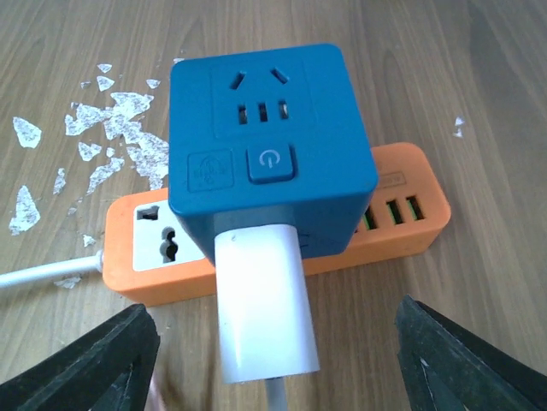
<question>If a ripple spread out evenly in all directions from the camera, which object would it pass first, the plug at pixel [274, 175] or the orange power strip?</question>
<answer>the plug</answer>
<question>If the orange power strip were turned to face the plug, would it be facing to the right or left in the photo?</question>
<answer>left</answer>
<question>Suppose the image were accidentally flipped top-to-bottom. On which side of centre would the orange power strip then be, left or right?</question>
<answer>right</answer>
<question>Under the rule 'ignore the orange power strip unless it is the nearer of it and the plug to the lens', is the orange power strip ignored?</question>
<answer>yes</answer>
